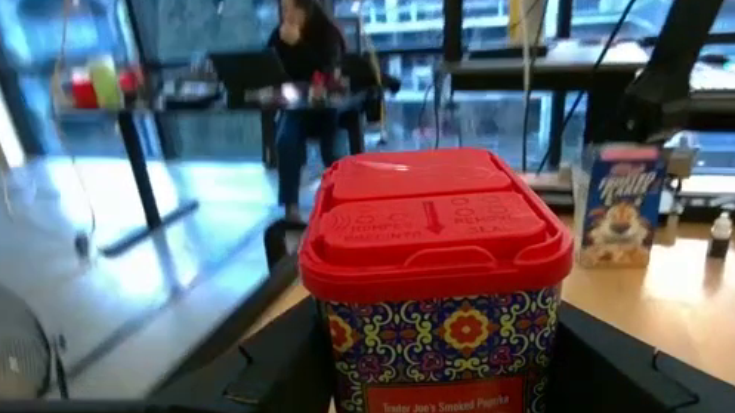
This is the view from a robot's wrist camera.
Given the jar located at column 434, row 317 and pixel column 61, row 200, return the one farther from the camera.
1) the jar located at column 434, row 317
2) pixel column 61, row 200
2

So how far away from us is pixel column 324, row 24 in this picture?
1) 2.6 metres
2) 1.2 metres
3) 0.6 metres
1

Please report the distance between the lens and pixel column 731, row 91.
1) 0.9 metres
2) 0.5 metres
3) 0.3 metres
1

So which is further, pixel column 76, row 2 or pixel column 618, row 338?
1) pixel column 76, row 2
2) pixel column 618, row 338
1

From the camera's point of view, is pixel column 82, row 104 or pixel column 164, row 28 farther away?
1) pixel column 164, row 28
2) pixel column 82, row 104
1

